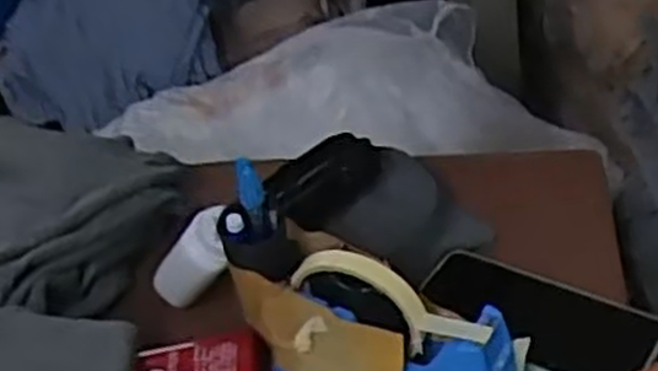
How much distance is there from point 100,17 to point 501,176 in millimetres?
1298

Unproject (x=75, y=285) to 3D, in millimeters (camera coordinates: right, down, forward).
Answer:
(-177, 71, 681)

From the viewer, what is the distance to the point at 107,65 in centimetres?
193.1

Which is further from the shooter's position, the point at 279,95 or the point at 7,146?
the point at 279,95

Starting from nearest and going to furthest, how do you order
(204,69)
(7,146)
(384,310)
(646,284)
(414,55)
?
(384,310), (646,284), (7,146), (414,55), (204,69)

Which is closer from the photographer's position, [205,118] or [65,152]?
[65,152]

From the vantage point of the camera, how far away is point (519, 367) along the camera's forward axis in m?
0.578

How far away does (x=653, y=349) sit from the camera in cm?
58.6

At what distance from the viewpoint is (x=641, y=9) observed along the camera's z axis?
1338mm

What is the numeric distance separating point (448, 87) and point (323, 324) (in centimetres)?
47.5

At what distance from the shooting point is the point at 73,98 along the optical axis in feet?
6.517

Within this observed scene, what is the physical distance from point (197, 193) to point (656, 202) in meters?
0.376

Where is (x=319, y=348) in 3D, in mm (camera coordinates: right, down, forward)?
(-5, 100, 575)

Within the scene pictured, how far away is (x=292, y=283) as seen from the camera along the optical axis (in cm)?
58.3

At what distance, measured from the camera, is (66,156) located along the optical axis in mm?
750

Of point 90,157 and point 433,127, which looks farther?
point 433,127

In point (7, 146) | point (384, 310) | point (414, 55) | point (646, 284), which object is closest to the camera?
point (384, 310)

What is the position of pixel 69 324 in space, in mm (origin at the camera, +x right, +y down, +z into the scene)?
(-160, 87, 601)

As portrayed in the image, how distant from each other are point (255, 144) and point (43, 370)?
0.377 meters

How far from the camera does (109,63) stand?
192.5cm

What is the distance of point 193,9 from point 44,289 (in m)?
1.236

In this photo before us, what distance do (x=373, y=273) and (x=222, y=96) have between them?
0.483 m

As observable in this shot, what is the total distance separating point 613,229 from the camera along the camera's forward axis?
0.720 metres
